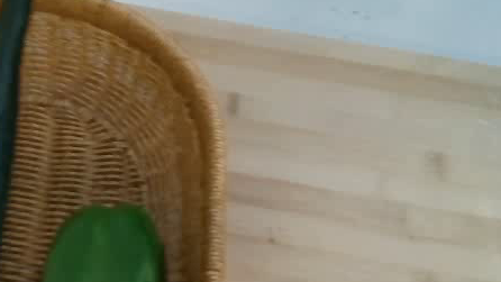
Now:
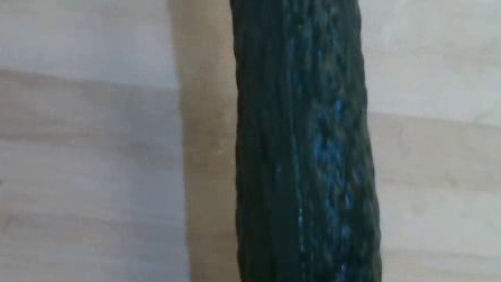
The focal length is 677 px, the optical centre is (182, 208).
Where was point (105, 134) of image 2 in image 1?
[334, 212]
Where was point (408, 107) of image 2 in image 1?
[495, 213]
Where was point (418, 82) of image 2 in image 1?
[500, 202]
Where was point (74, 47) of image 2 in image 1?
[319, 173]
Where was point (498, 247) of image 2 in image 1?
out of view
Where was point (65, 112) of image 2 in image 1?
[315, 201]
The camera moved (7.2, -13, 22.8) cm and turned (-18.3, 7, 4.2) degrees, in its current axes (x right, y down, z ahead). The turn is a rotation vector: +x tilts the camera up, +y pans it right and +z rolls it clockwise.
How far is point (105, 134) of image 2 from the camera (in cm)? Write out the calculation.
In image 1: (334, 212)
Lens distortion: small
Corrected for the turn = (334, 212) rotated by (18.3, -7, -4.2) degrees = (246, -18)
Shift in y = -18 - 134 = -152 px
Pixels from centre = -18 - 208 = -226 px
Depth = (focal length * move down - pixels from centre * move ahead) / shift = (677 * (-13) - (-226) * 22.8) / (-152) = (-8801 - (-5152.8)) / (-152) = -3648.2 / (-152) = 24.0 cm
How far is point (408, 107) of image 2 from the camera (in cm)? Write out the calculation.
In image 1: (495, 213)
Lens distortion: small
Corrected for the turn = (495, 213) rotated by (18.3, -7, -4.2) degrees = (404, -26)
Shift in y = -26 - 107 = -133 px
Pixels from centre = -26 - 208 = -234 px
Depth = (focal length * move down - pixels from centre * move ahead) / shift = (677 * (-13) - (-234) * 22.8) / (-133) = (-8801 - (-5335.2)) / (-133) = -3465.8 / (-133) = 26.1 cm
